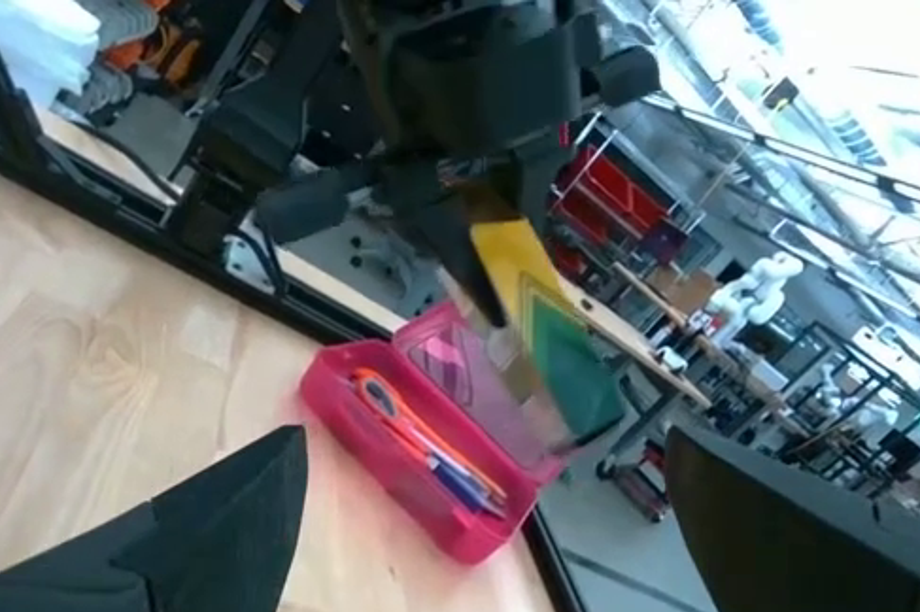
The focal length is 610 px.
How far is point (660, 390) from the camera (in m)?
3.217
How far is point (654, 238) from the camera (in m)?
4.400
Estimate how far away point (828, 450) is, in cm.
485.2
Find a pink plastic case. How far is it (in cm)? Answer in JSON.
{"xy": [433, 365], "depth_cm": 65.5}
